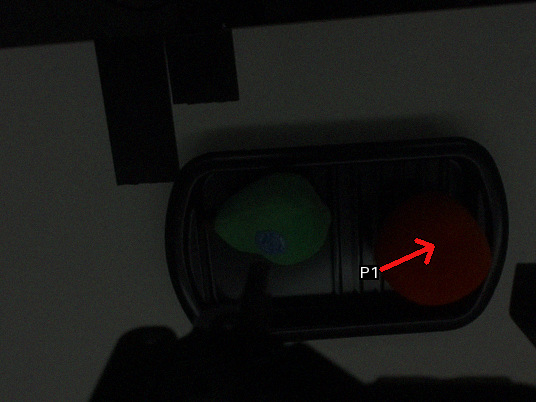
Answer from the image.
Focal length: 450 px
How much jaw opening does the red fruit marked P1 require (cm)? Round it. 8 cm
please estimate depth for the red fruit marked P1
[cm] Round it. 30 cm
